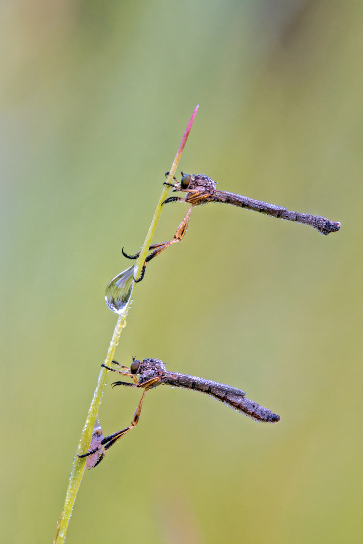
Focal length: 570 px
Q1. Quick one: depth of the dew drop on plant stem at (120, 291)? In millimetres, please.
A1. The dew drop on plant stem at (120, 291) sits about 41 mm away.

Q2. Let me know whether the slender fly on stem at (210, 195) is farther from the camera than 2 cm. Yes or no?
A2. Yes

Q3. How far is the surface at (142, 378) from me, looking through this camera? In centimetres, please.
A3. 5.0 cm.

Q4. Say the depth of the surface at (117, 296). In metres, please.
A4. 0.041 m, roughly.

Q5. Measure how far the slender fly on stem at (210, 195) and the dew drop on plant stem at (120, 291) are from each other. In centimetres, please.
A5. I get 1.1 cm.

